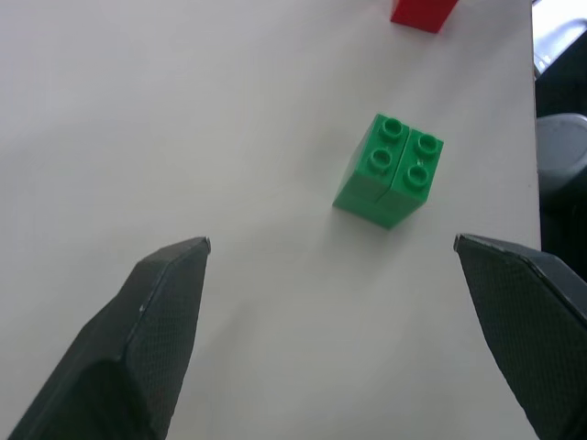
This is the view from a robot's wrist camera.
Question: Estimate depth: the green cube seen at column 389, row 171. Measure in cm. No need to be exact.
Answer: approximately 15 cm

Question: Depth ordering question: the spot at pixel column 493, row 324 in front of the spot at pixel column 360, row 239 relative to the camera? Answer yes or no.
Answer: yes

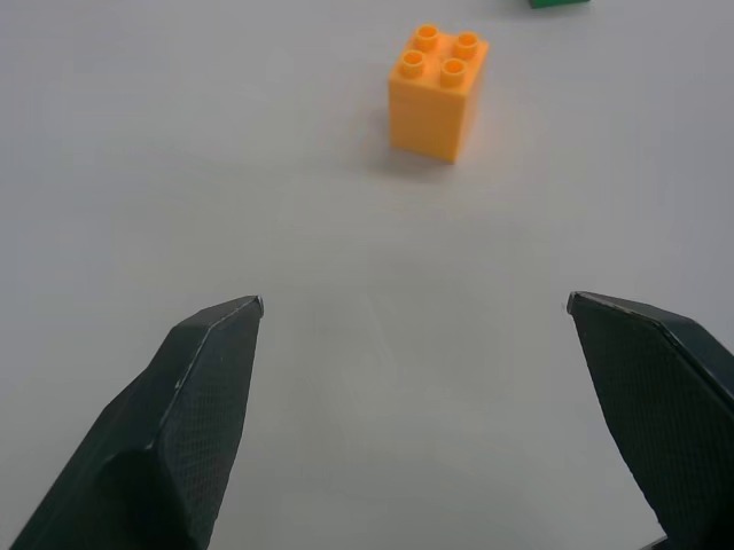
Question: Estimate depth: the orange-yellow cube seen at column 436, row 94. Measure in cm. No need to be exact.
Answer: approximately 16 cm

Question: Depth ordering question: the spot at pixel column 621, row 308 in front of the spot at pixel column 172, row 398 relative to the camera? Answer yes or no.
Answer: no

